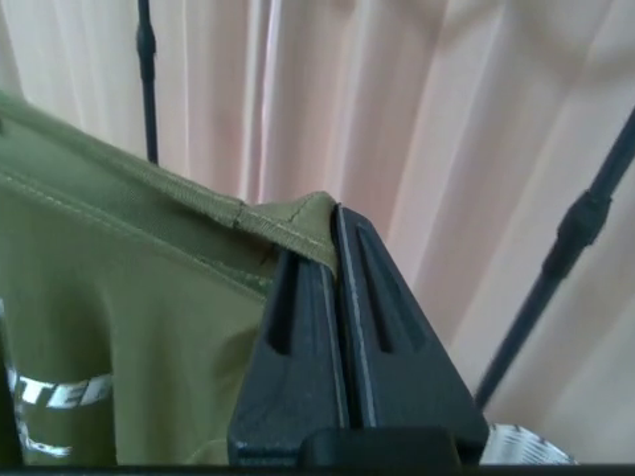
Roughly how far is the surface at (x=390, y=130) from the surface at (x=488, y=222) in the actual scene, in inches?
8.6 in
camera to the surface at (x=474, y=41) longer than camera to the surface at (x=435, y=241)? Write 1 for yes and 0 for no.
0
Give me the direct distance from the surface at (x=470, y=64) to the surface at (x=569, y=106). Report lengths in inches.
5.5 in
Identify the one closer to the camera: the surface at (x=470, y=64) or the surface at (x=102, y=106).
The surface at (x=470, y=64)
How far does the camera sit from the surface at (x=488, y=222), in inches?
27.7 in
Quick one: depth of the surface at (x=569, y=106), in inches?
22.4 in
